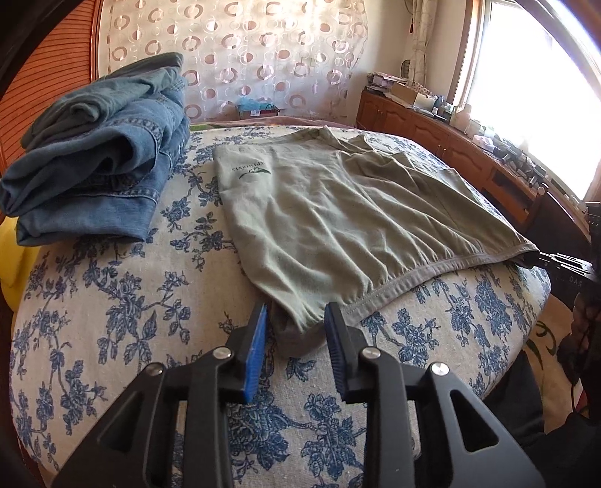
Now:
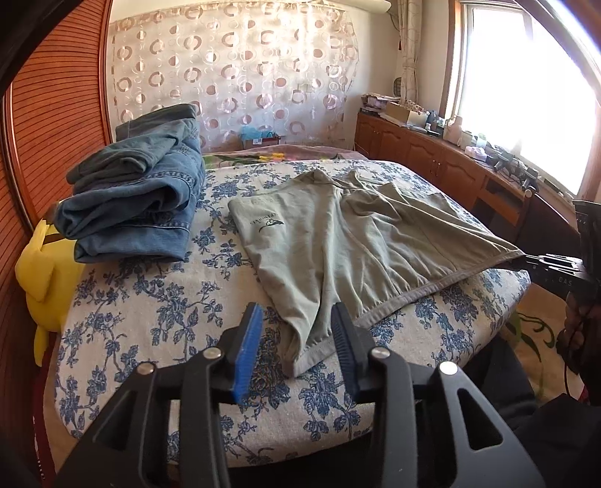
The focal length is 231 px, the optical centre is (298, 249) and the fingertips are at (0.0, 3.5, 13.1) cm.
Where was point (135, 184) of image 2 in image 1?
[82, 137]
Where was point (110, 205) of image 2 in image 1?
[52, 168]
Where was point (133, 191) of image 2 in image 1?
[77, 146]
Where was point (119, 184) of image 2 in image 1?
[66, 140]
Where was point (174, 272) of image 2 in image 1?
[133, 257]
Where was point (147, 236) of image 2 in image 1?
[100, 208]
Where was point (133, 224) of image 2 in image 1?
[88, 193]
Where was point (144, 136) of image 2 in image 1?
[109, 81]
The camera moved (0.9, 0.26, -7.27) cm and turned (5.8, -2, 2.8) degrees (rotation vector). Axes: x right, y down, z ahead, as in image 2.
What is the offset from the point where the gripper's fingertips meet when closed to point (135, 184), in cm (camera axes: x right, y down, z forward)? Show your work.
Match in image 1: (82, 137)
Lens distortion: too large to triangulate
Depth ≈ 17.6 cm
Right of the camera ≈ -15.8 cm
Down from the camera ≈ -6.3 cm
Offset = (right, down, depth) - fingertips = (-15.8, -6.3, 17.6) - (0.0, 3.5, 13.1) = (-15.8, -9.8, 4.5) cm
Between the fingers? no
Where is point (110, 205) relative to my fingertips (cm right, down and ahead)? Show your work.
Match in image 1: (52, 168)
Lens distortion: too large to triangulate
Depth ≈ 16.2 cm
Right of the camera ≈ -17.9 cm
Down from the camera ≈ -4.2 cm
Offset = (right, down, depth) - fingertips = (-17.9, -4.2, 16.2) - (0.0, 3.5, 13.1) = (-17.9, -7.7, 3.1) cm
Between the fingers? no
